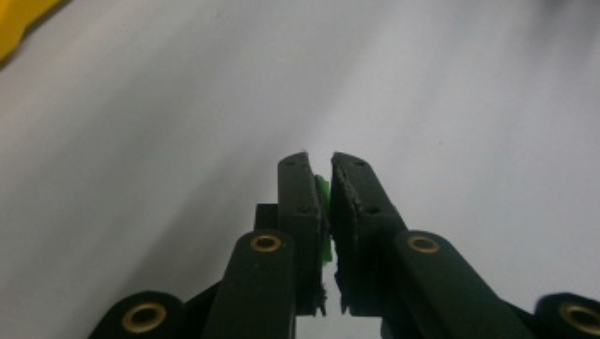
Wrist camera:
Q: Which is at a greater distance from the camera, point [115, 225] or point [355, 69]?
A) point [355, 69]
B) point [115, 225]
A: A
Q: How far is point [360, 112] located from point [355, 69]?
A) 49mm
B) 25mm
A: B
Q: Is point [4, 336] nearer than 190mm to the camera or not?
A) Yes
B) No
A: A
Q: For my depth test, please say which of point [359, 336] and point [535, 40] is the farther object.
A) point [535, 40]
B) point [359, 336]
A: A
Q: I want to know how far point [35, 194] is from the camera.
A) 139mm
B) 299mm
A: A
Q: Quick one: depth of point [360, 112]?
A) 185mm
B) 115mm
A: A
